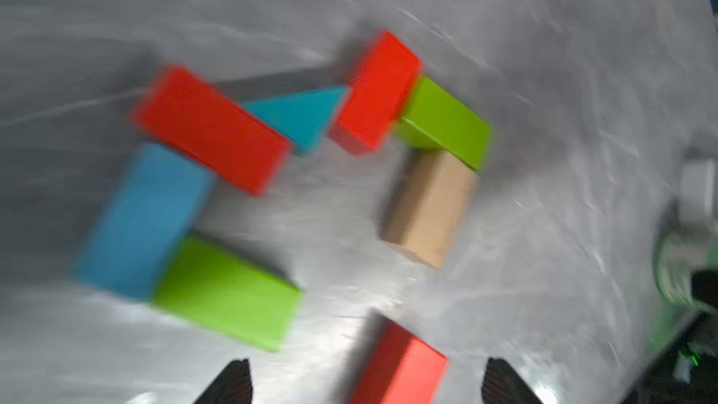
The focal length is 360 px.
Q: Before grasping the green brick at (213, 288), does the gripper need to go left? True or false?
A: True.
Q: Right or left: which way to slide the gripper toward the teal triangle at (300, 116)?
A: Left.
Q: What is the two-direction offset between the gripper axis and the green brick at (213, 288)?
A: 7.3 cm left; 2.6 cm down.
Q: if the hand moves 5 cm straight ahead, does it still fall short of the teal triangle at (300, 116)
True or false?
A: True.
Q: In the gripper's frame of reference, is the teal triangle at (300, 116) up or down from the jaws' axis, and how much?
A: 3.1 cm up.
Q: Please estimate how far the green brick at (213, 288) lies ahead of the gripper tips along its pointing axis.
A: 5.7 cm.
